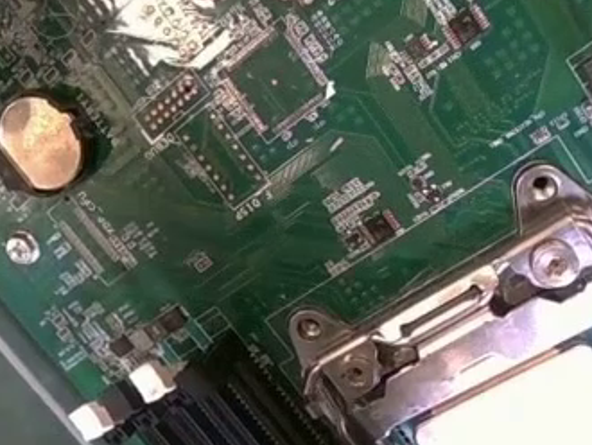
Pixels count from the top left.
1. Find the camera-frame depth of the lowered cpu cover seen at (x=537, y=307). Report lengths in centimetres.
~13.2 cm.
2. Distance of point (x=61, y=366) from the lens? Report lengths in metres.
~0.173 m.
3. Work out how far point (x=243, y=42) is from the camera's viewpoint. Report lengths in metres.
~0.138 m.
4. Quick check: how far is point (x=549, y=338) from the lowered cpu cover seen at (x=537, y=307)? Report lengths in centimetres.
~0.7 cm.
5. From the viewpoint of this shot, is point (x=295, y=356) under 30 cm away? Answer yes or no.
Yes.
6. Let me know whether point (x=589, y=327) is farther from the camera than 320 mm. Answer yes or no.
No.
